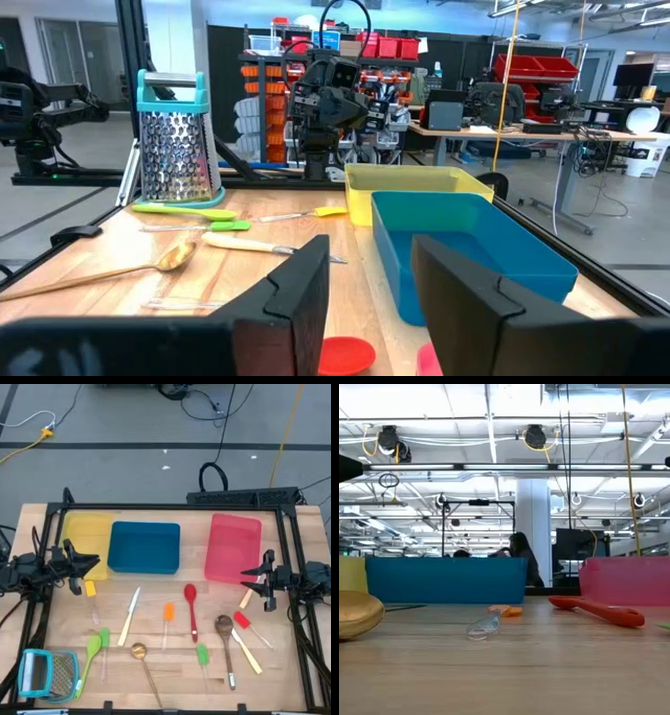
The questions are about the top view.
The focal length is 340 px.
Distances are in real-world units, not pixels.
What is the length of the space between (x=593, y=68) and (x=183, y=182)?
225.49 inches

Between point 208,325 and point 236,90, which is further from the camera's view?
point 236,90

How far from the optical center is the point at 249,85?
2.913 m

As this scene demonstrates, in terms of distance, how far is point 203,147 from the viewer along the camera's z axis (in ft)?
2.086

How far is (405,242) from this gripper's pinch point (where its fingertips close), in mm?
441

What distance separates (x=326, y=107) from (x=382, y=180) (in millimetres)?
262

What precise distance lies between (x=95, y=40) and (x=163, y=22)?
1304 mm

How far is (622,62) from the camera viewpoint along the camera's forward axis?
14.721 ft

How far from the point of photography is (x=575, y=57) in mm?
4600

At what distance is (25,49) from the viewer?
160.25 inches

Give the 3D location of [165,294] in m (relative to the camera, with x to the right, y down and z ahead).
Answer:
(-0.196, 0.119, 0.387)

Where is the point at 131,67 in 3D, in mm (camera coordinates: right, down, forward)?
(-401, -241, 657)

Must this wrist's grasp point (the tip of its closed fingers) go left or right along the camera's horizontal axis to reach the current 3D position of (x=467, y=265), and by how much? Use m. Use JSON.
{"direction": "right", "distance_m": 0.020}

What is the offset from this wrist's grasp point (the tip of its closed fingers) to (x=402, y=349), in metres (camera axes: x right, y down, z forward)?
(0.053, 0.134, 0.215)

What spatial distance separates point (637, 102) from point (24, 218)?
6.301 m

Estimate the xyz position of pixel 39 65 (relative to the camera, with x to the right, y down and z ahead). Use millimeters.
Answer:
(-3652, -1545, 4133)

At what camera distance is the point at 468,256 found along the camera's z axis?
501mm

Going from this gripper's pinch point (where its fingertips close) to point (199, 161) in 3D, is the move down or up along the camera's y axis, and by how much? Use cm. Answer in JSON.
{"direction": "up", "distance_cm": 7.4}

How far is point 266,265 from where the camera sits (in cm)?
45.6

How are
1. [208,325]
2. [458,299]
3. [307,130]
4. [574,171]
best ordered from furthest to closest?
1. [574,171]
2. [307,130]
3. [458,299]
4. [208,325]

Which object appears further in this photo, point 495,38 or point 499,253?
point 495,38

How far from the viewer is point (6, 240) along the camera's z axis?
2.239 m

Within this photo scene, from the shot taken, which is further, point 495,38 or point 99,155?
point 495,38

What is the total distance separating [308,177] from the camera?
771 millimetres

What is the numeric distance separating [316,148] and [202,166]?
9.40 inches

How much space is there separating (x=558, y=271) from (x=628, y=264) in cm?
252.9

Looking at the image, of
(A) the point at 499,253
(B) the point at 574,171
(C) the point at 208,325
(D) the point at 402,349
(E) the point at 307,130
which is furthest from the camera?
(B) the point at 574,171
